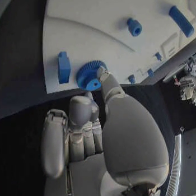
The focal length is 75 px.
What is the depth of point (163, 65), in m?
0.282
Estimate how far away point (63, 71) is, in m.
0.067
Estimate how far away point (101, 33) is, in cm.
7.4
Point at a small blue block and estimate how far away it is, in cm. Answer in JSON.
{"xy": [63, 67], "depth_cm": 6.5}
